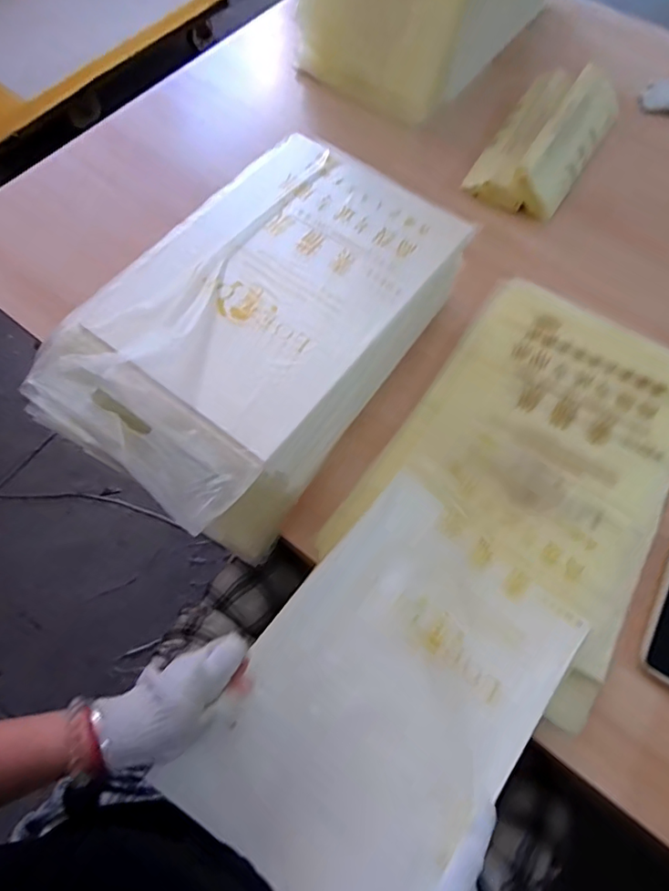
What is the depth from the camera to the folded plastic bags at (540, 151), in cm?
86.0
